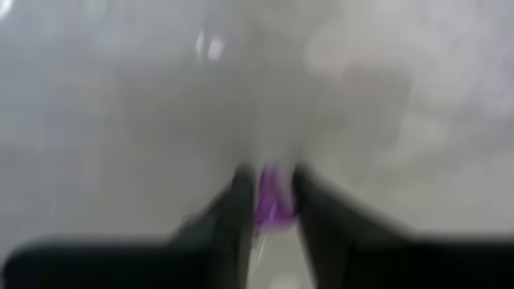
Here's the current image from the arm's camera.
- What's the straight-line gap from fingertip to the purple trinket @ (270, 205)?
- 0.9 cm
